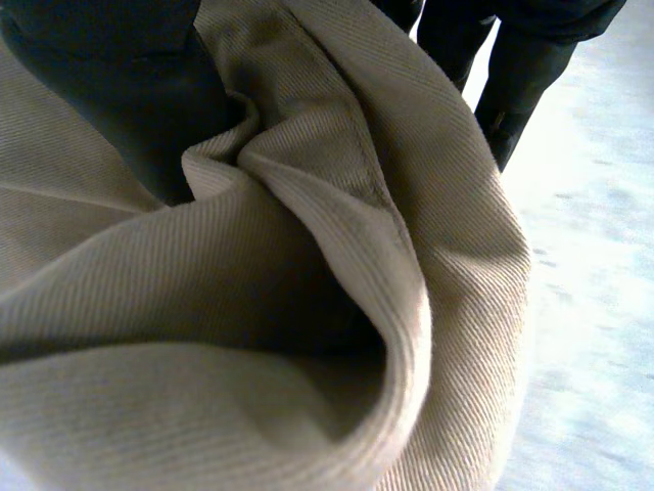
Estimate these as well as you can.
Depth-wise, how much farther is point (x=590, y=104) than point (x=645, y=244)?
about 10.9 centimeters

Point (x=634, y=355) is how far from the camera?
about 60.4 centimeters

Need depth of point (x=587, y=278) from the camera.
about 64.3 centimeters

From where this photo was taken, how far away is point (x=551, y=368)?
about 57.3 centimeters

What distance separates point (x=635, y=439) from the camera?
about 55.5 centimeters

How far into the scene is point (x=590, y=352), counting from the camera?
about 59.4 centimeters

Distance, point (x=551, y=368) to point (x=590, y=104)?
about 54.9 centimeters

